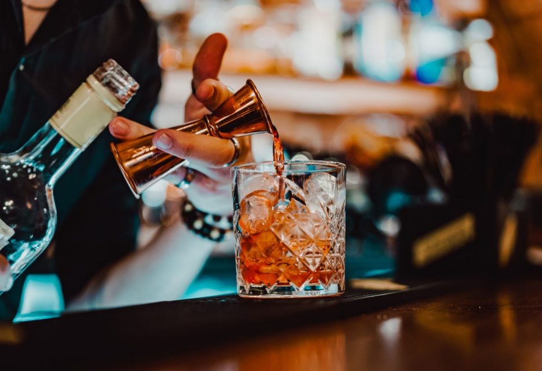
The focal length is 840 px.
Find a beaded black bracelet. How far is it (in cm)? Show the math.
Position in the image: (206, 222)
Edges: (181, 211), (230, 231)
Span in the image = √((230 - 181)² + (231 - 211)²) = 53 px
Actual span ≈ 5.0 cm
Distance = focal length · actual span / span in the image = 840 · 5.0 / 53 = 79.2 cm
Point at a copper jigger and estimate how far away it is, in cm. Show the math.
Position in the image: (214, 124)
Edges: (122, 172), (262, 104)
Span in the image = √((262 - 122)² + (172 - 104)²) = 156 px
Actual span ≈ 10.9 cm
Distance = focal length · actual span / span in the image = 840 · 10.9 / 156 = 58.7 cm
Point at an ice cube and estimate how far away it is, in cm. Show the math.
Position in the image: (320, 194)
Edges: (319, 173), (323, 219)
Span in the image = √((323 - 319)² + (219 - 173)²) = 46 px
Actual span ≈ 3.2 cm
Distance = focal length · actual span / span in the image = 840 · 3.2 / 46 = 58.4 cm
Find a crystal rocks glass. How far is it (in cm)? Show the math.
Position in the image: (289, 229)
Edges: (288, 297), (290, 162)
Span in the image = √((290 - 288)² + (297 - 162)²) = 135 px
Actual span ≈ 9.1 cm
Distance = focal length · actual span / span in the image = 840 · 9.1 / 135 = 56.6 cm
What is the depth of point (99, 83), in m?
0.54
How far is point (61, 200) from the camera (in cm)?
82.6
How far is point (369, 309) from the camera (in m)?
0.55
